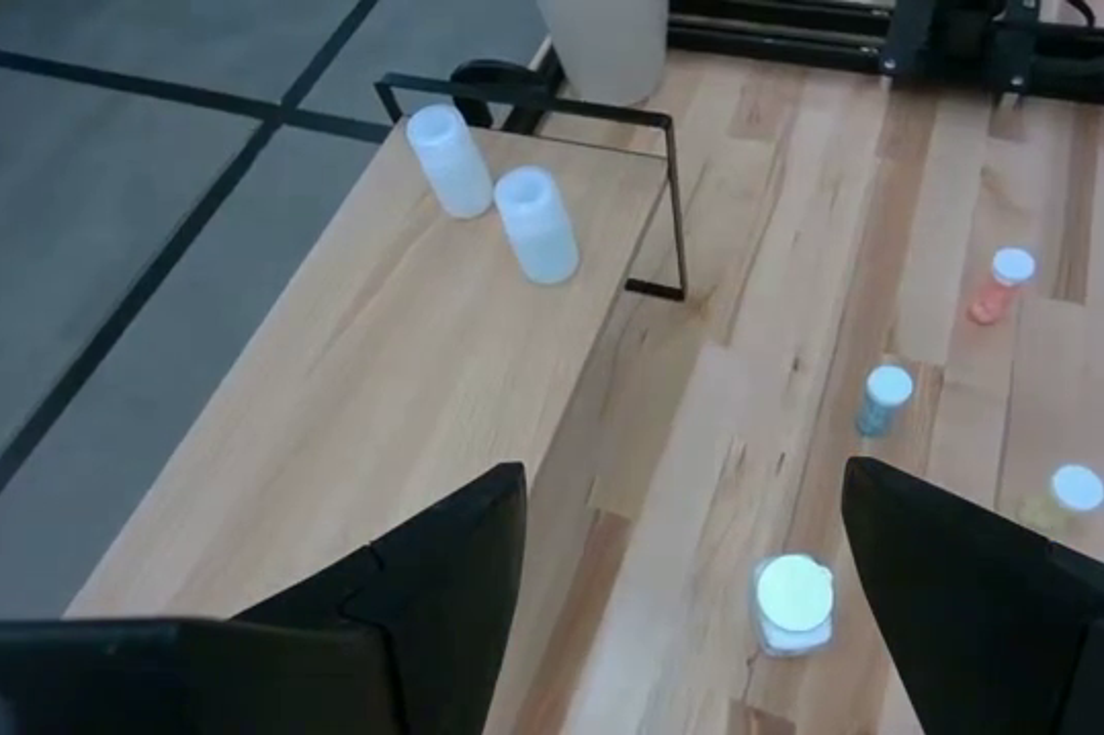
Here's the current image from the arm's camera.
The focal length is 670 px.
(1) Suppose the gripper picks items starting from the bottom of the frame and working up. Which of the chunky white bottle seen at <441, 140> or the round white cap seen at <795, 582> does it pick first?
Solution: the round white cap
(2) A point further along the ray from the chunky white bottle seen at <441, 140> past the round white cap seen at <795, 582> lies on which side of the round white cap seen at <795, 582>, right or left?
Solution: right
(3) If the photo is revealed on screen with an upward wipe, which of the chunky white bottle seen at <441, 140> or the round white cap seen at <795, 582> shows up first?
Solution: the round white cap
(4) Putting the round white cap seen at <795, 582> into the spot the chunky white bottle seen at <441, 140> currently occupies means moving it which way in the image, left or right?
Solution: left
